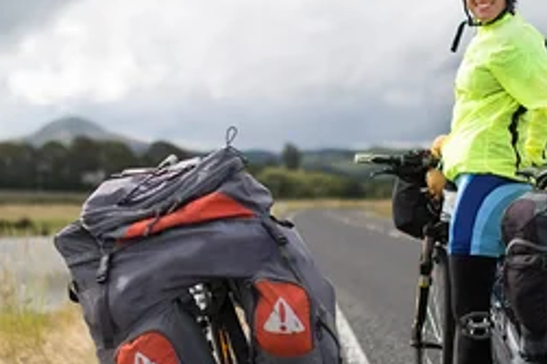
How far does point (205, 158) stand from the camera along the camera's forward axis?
3521 millimetres

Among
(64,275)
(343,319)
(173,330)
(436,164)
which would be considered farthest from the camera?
(64,275)

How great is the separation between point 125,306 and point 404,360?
174 inches

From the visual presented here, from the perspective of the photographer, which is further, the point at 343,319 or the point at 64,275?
the point at 64,275

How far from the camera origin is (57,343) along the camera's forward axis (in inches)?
343

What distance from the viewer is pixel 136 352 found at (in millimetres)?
3162

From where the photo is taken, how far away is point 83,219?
3387 mm

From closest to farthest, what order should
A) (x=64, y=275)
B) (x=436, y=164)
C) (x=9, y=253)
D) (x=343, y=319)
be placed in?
(x=436, y=164), (x=343, y=319), (x=9, y=253), (x=64, y=275)

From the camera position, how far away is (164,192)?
339 cm

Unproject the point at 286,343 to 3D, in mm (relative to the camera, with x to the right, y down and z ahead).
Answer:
(46, 566, 3194)

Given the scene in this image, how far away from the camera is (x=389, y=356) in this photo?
7442mm

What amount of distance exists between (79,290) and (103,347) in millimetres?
257

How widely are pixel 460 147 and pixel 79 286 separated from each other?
175 cm

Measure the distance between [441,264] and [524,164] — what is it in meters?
0.82

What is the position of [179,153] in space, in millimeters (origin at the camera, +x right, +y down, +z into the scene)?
(-398, -120, 3880)

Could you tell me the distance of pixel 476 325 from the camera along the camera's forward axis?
13.2 feet

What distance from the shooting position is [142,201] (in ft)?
11.1

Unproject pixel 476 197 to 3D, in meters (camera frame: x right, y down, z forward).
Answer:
(0.87, 0.07, 3.92)

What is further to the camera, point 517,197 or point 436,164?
point 436,164

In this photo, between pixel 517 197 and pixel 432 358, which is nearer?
pixel 517 197

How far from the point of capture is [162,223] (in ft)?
10.8

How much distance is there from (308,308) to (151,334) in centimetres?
56

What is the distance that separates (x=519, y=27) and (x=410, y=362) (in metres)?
3.81
